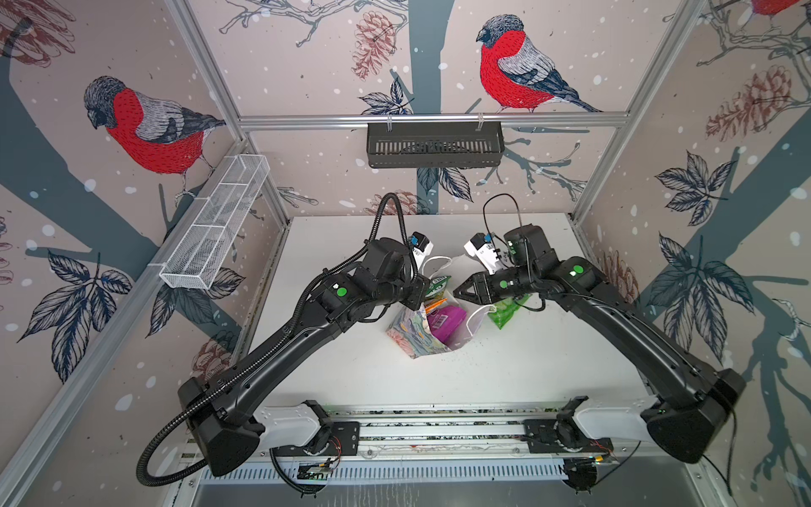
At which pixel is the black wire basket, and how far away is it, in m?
(407, 147), 1.067 m
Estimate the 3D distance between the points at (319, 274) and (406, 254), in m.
0.15
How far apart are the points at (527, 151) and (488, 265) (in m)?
0.61
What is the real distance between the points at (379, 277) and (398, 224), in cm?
12.4
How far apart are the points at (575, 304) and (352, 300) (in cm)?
35.0
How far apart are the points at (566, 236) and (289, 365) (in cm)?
109.0
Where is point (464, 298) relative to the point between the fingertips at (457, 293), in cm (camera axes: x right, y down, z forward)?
1.0, 0.5, -3.7
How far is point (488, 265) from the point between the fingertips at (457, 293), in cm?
10.9
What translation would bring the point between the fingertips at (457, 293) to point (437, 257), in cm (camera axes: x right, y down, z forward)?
-4.9, -8.4, -5.7
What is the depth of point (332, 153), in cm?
105.9
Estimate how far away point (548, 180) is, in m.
1.15
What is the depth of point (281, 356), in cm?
42.7
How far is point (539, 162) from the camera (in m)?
1.09
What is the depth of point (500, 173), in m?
1.13
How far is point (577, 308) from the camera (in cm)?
48.6
